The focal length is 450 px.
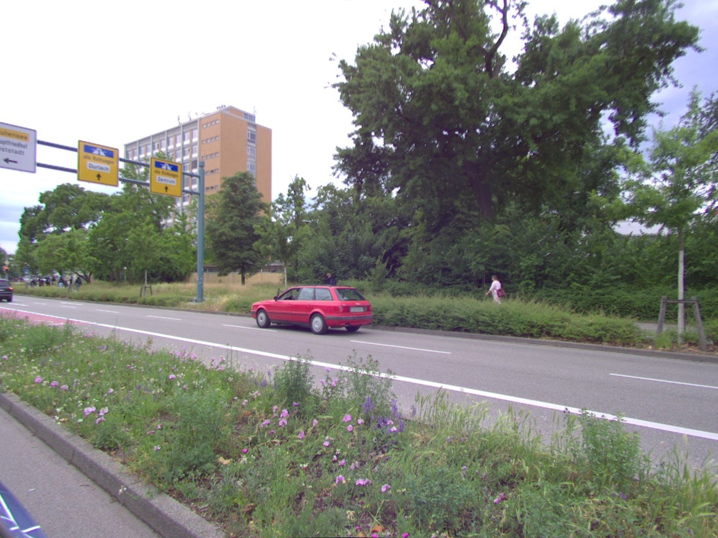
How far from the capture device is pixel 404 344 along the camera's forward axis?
11180 mm

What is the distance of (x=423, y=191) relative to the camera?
21.6m

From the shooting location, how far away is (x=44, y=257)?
57655mm

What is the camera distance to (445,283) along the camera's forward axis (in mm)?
20758

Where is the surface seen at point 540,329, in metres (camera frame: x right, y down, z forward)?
(4.75, 1.55, 11.83)

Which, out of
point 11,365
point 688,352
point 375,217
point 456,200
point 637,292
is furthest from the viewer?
point 375,217

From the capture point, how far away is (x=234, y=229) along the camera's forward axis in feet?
143

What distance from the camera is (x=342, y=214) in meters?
38.4

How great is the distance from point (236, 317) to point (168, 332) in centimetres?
732

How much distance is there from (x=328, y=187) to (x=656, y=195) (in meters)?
29.4

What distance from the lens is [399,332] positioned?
14.2m

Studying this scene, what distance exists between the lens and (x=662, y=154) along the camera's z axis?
10430mm

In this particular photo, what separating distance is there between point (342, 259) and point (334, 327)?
1799 cm

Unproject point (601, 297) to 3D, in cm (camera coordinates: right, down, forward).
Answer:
(884, 99, 1649)

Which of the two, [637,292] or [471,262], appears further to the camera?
[471,262]

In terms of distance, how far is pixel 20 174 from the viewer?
1776cm

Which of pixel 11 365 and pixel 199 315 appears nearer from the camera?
pixel 11 365

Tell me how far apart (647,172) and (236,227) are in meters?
33.8

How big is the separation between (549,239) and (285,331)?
1214 cm

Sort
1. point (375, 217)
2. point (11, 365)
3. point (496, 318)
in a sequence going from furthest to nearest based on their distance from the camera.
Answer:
point (375, 217), point (496, 318), point (11, 365)

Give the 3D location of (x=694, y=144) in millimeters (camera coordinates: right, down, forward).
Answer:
(7083, -2555, 9593)

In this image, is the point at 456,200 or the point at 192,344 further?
the point at 456,200

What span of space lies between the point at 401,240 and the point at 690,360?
26.9m
